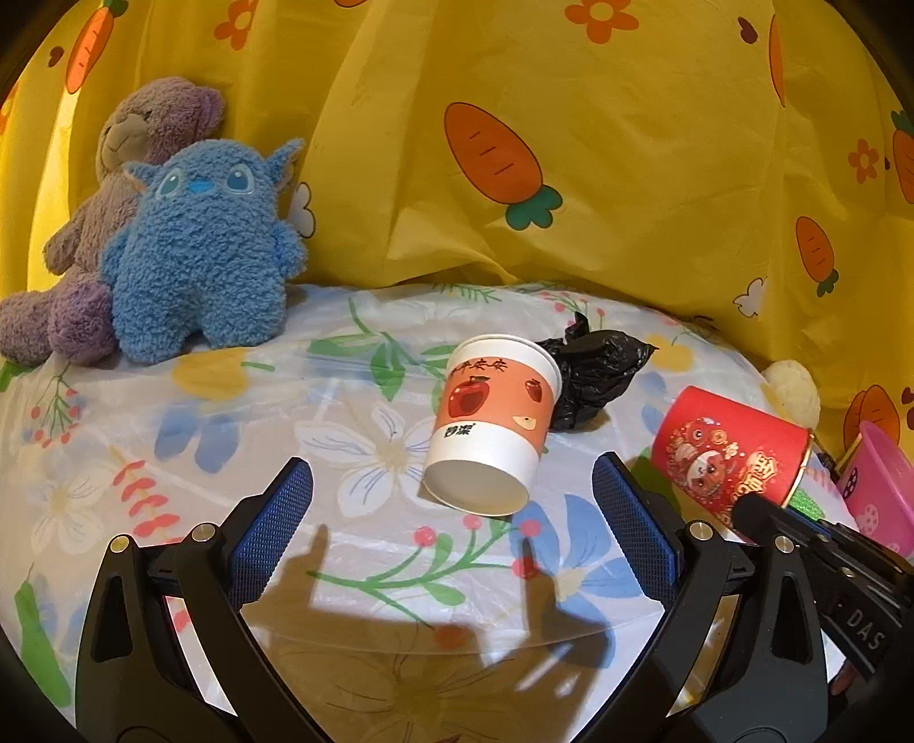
In terms of depth, which comes first from the camera: the apple-print paper cup seen at [502, 388] or the blue plush toy?
The apple-print paper cup.
At what distance from the camera does the black plastic bag appear in cm?
20 cm.
Does the apple-print paper cup seen at [502, 388] surpass 4 cm in width?
Yes.
From where this photo was taken, how far away is the red paper cup seen at [721, 450] in cm?
12 cm.
how far is it the apple-print paper cup seen at [502, 388] to the red paper cup seen at [721, 450]
(in cm)
11 cm.
